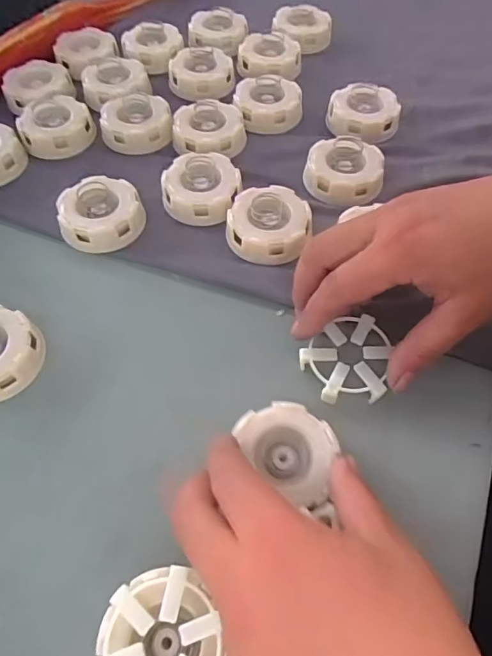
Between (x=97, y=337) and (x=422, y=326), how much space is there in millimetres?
208

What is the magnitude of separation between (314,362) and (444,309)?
8.1 centimetres

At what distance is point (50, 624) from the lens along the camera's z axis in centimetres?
23.4

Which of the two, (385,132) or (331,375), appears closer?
(331,375)

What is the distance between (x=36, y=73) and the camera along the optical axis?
0.426 m

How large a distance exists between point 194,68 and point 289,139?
117mm

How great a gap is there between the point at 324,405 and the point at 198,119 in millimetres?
259

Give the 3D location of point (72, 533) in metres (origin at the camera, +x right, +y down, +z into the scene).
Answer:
(-0.094, 0.112, 0.257)

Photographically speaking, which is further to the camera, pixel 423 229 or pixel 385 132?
pixel 385 132

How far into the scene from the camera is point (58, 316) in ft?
1.073

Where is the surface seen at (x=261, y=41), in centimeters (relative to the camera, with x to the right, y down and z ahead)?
(1.5, -27.4, 45.2)

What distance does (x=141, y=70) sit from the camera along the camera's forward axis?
0.431 metres

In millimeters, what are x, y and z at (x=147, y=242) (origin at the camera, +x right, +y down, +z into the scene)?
(-74, -64, 354)

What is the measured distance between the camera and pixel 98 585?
0.795 feet

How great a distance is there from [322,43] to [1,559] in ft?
1.706

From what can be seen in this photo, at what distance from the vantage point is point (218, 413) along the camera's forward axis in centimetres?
29.8

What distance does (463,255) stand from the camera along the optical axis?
0.767 ft

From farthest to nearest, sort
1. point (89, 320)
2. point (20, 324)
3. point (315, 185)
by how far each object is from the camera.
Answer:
point (315, 185), point (89, 320), point (20, 324)

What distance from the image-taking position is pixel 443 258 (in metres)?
0.234

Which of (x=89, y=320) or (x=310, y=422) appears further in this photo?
(x=89, y=320)

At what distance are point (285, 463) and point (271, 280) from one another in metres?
0.130

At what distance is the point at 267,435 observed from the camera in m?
0.261

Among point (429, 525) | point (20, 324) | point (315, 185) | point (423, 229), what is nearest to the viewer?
point (423, 229)
